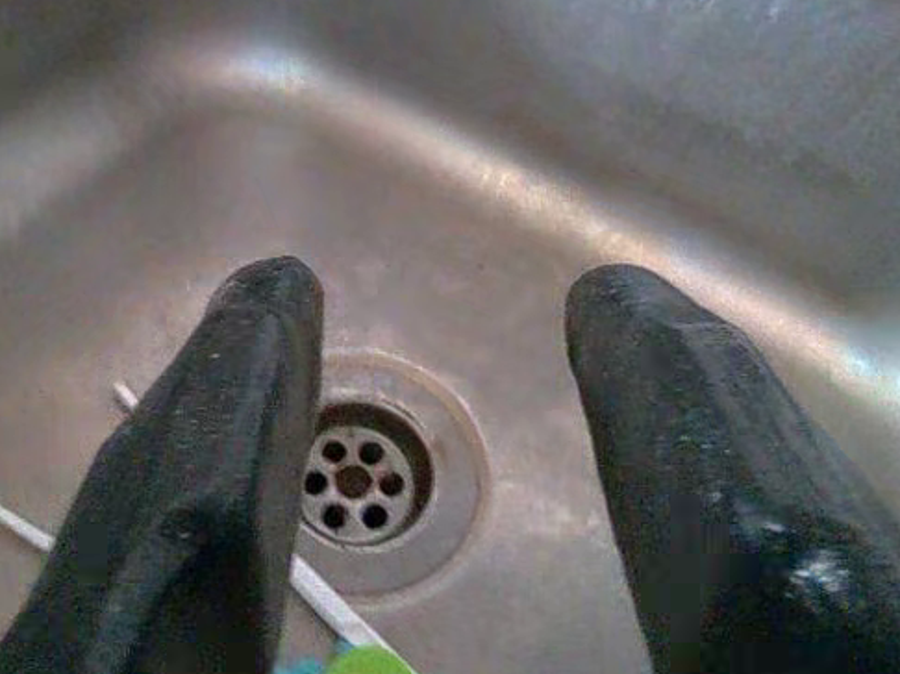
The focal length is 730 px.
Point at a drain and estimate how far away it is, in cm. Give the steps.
Location: (367, 480)
Opposite edges: (361, 543), (376, 405)
Span in pixels = sqrt((376 - 361)^2 + (543 - 405)^2) = 139 px
Actual span ≈ 4.8 cm
Depth = focal length * actual span / span in pixels = 730 * 4.8 / 139 = 25.2 cm
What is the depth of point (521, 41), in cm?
27.0
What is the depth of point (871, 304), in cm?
26.1
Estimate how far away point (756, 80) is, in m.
0.237
